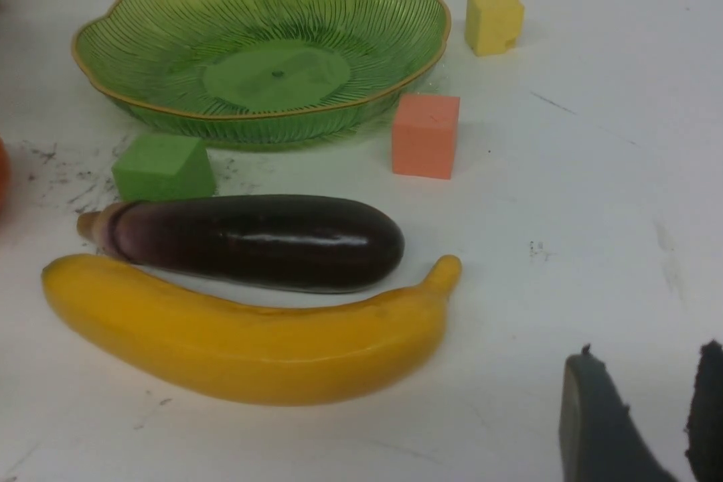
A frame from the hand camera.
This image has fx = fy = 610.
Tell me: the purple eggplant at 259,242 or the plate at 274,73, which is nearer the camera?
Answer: The purple eggplant is in front.
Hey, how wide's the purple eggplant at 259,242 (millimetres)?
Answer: Approximately 41 millimetres.
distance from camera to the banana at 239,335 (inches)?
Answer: 9.2 inches or so.
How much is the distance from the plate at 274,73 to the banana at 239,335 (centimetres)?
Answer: Looks like 27.0 centimetres.
